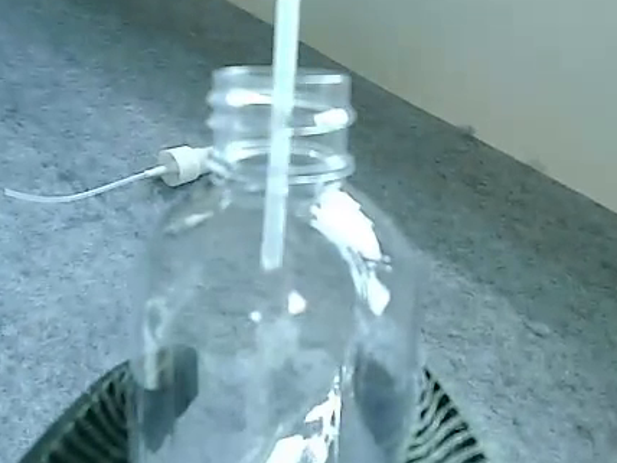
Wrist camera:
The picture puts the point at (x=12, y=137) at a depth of 16 inches.
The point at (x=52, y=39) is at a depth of 21 inches.
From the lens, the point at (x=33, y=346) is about 11 inches away.
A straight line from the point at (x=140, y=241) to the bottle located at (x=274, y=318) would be 11 inches long.
